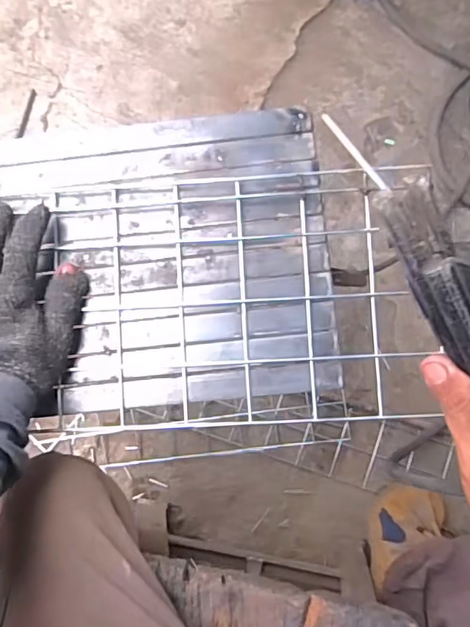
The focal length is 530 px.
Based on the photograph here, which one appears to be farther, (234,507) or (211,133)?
(234,507)

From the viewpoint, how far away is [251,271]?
0.47 meters

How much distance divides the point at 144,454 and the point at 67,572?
1.500ft

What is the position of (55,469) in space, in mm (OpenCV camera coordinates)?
(-156, 135, 449)

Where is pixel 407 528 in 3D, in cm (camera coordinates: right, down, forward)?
(24.0, 30.0, 73.6)

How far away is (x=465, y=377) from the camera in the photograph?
0.30 metres

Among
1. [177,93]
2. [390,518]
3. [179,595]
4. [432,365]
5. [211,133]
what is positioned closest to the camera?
[432,365]

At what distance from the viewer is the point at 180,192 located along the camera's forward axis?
1.560 ft

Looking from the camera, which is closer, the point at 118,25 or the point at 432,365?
the point at 432,365

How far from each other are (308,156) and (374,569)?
551mm

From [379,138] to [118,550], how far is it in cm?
74.7

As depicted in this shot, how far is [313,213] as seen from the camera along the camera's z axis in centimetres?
46.8

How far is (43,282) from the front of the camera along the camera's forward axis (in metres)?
0.44

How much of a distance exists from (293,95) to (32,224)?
2.001ft

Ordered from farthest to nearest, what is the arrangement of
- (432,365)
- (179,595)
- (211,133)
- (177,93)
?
(177,93) > (211,133) > (179,595) > (432,365)

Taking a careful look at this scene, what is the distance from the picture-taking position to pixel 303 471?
0.84 meters

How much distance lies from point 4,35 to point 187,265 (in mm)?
729

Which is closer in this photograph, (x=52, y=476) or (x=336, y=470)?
(x=52, y=476)

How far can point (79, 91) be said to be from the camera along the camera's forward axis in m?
0.91

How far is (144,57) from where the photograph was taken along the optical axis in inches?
35.59

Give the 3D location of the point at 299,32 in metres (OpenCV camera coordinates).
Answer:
(0.108, -0.474, 0.907)

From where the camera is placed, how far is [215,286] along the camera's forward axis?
1.530ft

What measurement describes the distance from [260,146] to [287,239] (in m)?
0.09
